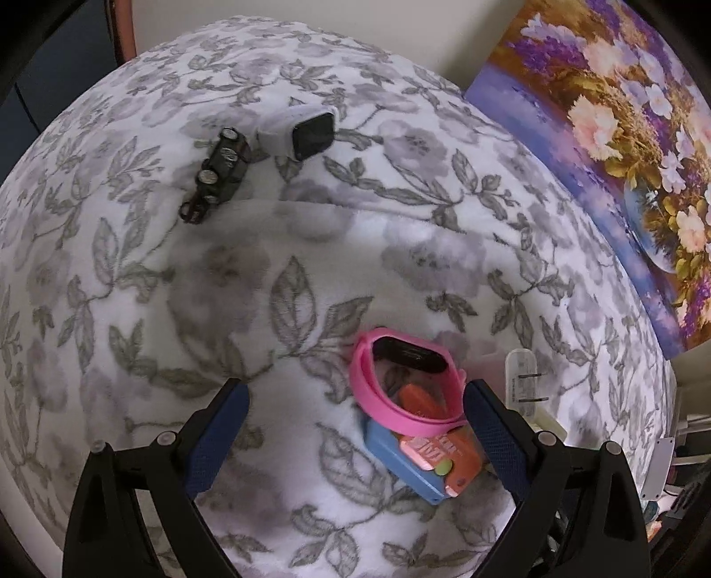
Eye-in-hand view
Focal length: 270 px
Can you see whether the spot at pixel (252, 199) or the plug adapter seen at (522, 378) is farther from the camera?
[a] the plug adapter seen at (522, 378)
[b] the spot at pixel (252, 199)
b
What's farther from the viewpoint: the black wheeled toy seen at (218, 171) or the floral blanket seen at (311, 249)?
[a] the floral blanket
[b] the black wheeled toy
a
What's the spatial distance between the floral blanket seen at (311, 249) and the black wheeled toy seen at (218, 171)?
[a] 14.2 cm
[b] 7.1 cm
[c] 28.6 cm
b
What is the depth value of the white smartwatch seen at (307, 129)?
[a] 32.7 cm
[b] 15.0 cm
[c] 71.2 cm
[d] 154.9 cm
b
